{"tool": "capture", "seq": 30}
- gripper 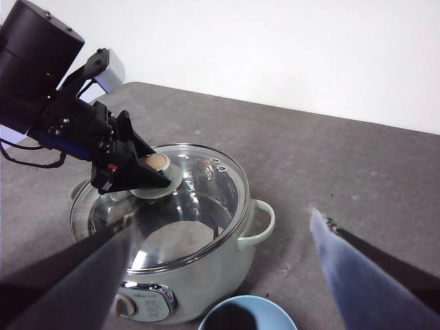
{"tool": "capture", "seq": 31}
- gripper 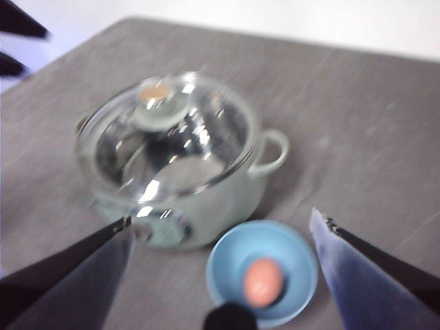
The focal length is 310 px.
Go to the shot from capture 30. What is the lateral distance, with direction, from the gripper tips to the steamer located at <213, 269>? 1.3 centimetres left or so.
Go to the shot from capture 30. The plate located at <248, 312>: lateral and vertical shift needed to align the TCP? Needs 2.8 centimetres right and 24.2 centimetres down to point at the plate located at <248, 312>.
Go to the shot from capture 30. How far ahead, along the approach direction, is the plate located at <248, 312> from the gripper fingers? Something like 17.9 centimetres.
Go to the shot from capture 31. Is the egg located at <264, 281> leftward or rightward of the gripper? I'd say right.
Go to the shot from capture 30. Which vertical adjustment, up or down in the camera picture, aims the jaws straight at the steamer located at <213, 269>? Down from the camera's view.
